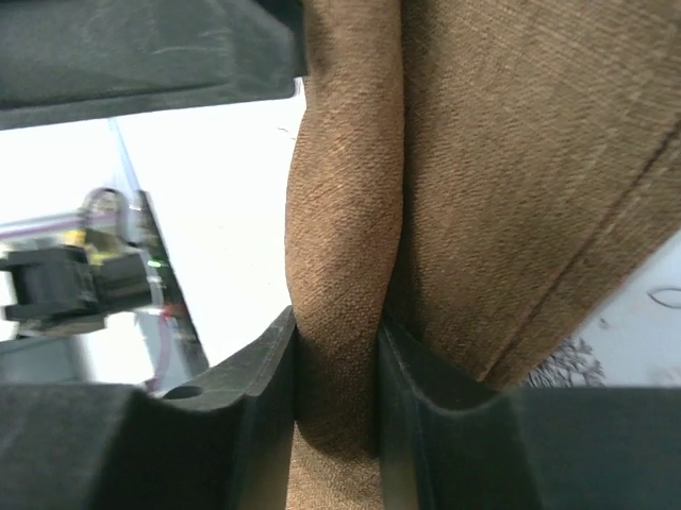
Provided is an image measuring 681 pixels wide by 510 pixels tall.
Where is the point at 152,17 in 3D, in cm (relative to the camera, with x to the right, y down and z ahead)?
(-3.6, -4.6, 7.9)

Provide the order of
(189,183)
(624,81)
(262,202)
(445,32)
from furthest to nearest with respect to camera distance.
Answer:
(189,183)
(262,202)
(445,32)
(624,81)

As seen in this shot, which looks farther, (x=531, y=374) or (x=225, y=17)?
(x=531, y=374)

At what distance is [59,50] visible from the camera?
0.271 feet

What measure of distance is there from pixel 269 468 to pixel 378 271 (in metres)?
0.056

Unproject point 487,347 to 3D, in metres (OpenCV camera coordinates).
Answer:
(0.038, 0.023, 0.109)

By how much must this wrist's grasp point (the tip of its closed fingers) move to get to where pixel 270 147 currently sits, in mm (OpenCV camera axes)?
(-31, -72, 46)

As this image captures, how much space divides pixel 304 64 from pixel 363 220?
0.039 m

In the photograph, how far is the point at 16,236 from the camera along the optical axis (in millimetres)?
657

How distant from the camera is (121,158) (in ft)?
1.779

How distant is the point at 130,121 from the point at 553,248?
1.569ft

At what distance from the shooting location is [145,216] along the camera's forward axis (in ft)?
1.564

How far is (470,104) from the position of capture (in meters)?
0.100

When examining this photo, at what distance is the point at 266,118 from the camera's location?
0.192m

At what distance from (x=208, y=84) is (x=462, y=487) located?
0.082m

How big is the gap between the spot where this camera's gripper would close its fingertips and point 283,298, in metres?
0.077

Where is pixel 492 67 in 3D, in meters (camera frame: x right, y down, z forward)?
(0.034, -0.044, 0.094)

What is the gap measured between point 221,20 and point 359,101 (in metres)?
0.038

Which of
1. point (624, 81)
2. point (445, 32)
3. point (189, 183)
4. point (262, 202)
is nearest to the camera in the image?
point (624, 81)

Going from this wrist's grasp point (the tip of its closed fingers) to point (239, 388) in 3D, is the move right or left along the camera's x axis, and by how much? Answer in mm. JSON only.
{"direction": "left", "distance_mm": 17}

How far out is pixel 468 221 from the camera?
4.16 inches

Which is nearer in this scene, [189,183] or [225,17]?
[225,17]

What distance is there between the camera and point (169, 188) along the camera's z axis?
0.370m

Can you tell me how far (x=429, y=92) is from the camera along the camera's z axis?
108 mm

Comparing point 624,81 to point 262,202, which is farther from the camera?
point 262,202

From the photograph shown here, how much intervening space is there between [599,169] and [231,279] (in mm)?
240

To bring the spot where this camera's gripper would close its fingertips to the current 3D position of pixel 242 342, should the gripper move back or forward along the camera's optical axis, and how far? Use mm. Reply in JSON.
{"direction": "forward", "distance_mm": 147}
